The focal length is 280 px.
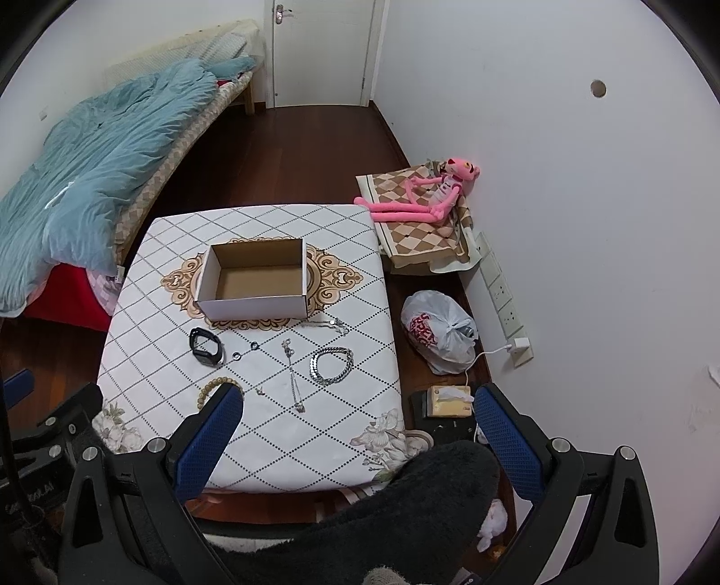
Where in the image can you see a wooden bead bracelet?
[202,393]

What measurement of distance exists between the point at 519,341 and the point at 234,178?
155.2 centimetres

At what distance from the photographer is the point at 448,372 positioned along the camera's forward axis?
0.870 metres

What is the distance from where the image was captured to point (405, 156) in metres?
1.474

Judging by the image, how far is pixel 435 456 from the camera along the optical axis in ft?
1.143

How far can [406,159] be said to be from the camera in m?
1.458

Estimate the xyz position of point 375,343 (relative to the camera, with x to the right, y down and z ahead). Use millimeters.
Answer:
(29, 62, 455)

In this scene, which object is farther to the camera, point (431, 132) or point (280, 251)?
point (431, 132)

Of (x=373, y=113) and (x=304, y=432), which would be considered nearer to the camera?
(x=304, y=432)

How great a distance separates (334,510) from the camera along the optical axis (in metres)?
0.604

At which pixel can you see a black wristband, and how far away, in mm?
[206, 345], 418 mm

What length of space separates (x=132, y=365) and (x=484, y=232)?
0.998m

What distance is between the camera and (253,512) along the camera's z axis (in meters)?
0.602

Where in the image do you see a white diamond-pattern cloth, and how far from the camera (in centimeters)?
(351, 270), 52.7 centimeters

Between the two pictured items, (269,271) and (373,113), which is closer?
(269,271)

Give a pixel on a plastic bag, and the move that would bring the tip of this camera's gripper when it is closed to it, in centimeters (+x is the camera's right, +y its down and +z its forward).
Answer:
[439, 333], offset (23.2, 4.3, 64.2)

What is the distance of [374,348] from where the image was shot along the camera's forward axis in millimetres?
451

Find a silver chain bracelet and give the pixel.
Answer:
[332, 359]

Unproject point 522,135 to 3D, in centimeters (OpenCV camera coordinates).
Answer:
(44.3, -46.0, 54.8)

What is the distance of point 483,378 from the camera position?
2.782 ft

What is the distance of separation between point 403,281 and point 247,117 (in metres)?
2.044

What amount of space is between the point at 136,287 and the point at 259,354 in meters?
0.338

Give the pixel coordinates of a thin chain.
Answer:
(293,383)
